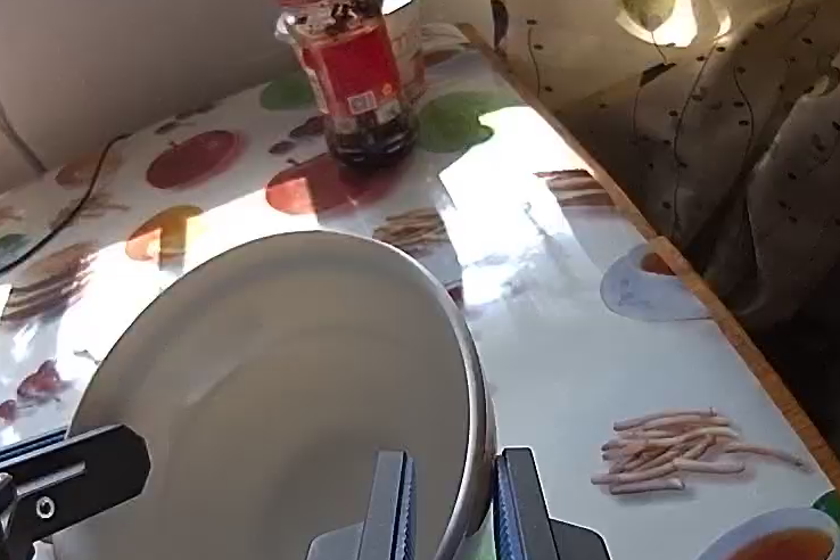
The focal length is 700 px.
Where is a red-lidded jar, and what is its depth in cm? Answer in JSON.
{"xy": [334, 26], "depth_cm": 40.0}
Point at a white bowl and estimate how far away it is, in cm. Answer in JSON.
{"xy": [303, 355], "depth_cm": 17.0}
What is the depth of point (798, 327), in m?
0.606
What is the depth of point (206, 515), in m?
0.162
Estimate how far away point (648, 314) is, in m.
0.317
